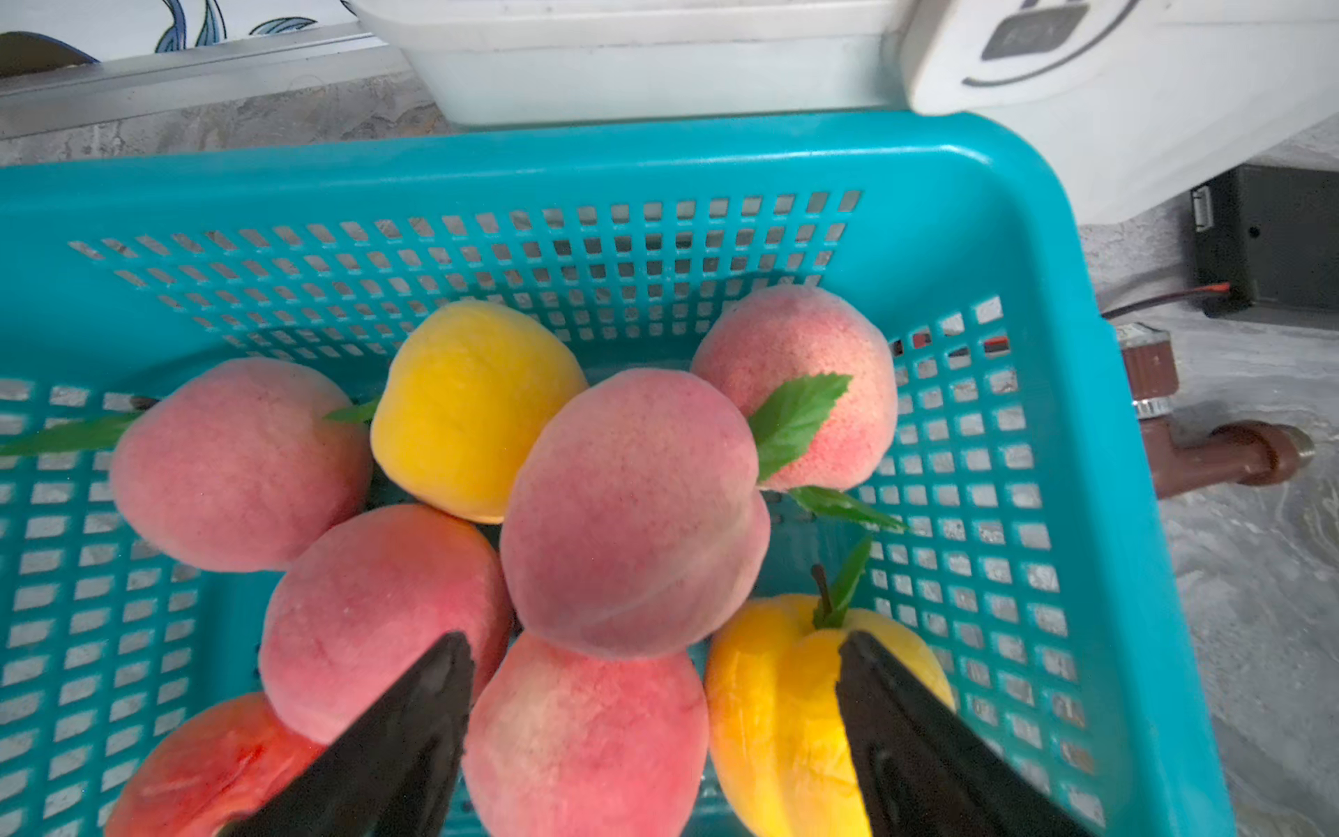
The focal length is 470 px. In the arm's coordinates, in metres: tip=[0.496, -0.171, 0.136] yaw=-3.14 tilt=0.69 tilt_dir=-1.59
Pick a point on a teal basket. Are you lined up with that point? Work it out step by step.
Teal basket: pixel (178, 263)
Where the gripper would land if it went straight down: (658, 639)
Gap right in the picture ≈ -0.158 m
Gap up in the picture ≈ 0.103 m
Picture right, in the arm's axes = (cos(yaw), sin(yaw)) = (cos(-3.14), sin(-3.14)) = (-1.000, -0.002)
Picture up, in the arm's axes = (-sin(yaw), cos(yaw)) = (0.002, -1.000)
Move = gap right × picture right + gap up × picture up = -0.158 × (-1.000, -0.002) + 0.103 × (0.002, -1.000) = (0.158, -0.103) m
New position = tip + move = (0.496, -0.171) + (0.158, -0.103) = (0.654, -0.274) m
Distance to move = √(0.158² + (-0.103)²) = 0.189 m
Lined up (within 0.02 m)? 0.189 ≥ 0.02, so no
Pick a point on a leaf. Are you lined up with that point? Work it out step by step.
Leaf: pixel (792, 413)
Where the gripper would land if it went straight down: (658, 639)
Gap right in the picture ≈ 0.038 m
Gap up in the picture ≈ 0.052 m
Picture right, in the arm's axes = (cos(yaw), sin(yaw)) = (cos(-3.14), sin(-3.14)) = (-1.000, -0.002)
Picture up, in the arm's axes = (-sin(yaw), cos(yaw)) = (0.002, -1.000)
Move = gap right × picture right + gap up × picture up = 0.038 × (-1.000, -0.002) + 0.052 × (0.002, -1.000) = (-0.038, -0.052) m
New position = tip + move = (0.496, -0.171) + (-0.038, -0.052) = (0.458, -0.223) m
Distance to move = √((-0.038)² + (-0.052)²) = 0.064 m
Lined up (within 0.02 m)? 0.064 ≥ 0.02, so no
